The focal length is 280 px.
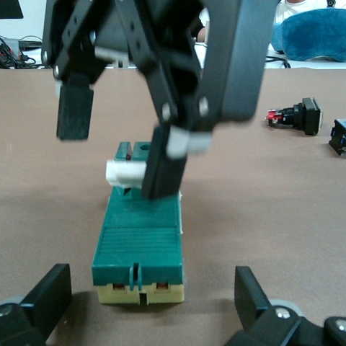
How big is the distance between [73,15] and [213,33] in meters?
0.09

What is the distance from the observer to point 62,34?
16.6cm

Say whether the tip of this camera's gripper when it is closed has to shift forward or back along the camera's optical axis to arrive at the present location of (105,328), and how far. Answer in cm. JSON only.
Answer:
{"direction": "back", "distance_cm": 3.2}

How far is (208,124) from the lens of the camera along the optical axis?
0.378 ft

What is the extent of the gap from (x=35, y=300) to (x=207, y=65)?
0.390ft

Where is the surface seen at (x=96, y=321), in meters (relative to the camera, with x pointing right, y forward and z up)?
(-0.038, 0.134, -0.073)

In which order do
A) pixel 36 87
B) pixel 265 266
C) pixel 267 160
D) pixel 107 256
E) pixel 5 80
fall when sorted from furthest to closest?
pixel 5 80 → pixel 36 87 → pixel 267 160 → pixel 265 266 → pixel 107 256

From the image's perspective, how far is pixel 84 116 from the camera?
0.19 metres

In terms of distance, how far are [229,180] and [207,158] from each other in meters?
0.04

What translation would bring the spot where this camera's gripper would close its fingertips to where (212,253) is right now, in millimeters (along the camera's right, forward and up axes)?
(37, 11, 14)

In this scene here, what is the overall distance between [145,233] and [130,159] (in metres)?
0.06

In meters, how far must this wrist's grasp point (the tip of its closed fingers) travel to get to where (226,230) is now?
0.06

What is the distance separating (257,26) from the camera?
0.341 ft

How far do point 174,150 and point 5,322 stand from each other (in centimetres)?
9.4

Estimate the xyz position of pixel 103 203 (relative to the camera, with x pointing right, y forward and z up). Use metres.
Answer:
(-0.054, 0.218, -0.024)

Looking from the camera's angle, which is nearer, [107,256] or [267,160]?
[107,256]

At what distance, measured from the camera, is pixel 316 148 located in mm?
309

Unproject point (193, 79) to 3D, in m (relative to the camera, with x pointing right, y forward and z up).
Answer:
(0.010, 0.133, 0.044)

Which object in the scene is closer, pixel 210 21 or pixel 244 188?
pixel 210 21

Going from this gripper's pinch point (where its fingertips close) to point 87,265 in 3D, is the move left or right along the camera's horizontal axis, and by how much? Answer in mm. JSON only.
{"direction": "left", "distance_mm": 39}

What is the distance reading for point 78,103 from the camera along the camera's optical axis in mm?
185

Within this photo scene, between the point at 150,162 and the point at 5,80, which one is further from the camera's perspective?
the point at 5,80

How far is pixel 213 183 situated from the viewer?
24.5 cm

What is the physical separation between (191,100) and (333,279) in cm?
13.1

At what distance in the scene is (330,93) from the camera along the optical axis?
1.662 feet

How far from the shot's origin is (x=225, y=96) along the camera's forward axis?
104 millimetres

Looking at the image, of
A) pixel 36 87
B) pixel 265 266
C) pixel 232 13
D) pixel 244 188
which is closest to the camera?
pixel 232 13
